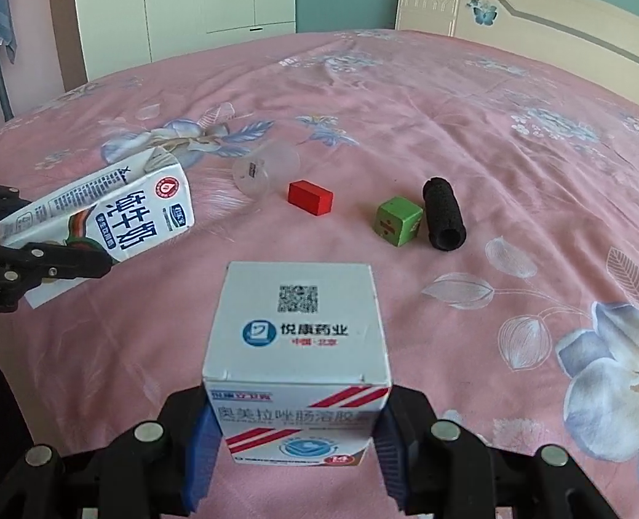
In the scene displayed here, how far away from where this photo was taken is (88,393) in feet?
0.677

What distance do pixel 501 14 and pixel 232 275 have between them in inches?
84.72

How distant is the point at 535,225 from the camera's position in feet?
1.185

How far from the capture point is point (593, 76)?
1.358 metres

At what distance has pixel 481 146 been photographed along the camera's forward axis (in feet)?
1.710

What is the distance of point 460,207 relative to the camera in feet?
1.231

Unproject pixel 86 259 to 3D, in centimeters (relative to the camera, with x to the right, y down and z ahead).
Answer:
(-12.9, -0.1, 18.1)

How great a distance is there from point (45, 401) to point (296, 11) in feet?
9.606

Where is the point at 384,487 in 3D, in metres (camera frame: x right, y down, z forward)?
(0.035, 0.115, 0.165)

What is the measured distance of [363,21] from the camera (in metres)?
2.134

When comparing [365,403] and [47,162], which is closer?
[365,403]

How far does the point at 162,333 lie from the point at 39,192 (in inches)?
13.09

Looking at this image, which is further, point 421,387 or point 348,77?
point 348,77

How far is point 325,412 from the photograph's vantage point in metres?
0.089

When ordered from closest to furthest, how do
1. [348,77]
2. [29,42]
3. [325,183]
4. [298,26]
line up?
[325,183] < [348,77] < [29,42] < [298,26]

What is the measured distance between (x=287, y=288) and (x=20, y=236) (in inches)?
6.39

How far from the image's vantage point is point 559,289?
0.903ft

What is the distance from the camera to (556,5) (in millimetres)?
1288

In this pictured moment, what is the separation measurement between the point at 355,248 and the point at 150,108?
1.729 ft

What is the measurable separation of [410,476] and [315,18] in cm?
290.5

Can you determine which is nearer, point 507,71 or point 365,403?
point 365,403

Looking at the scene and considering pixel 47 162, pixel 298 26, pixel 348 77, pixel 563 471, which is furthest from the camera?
pixel 298 26

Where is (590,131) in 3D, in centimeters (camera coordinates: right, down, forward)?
(67.5, -31.9, 71.6)
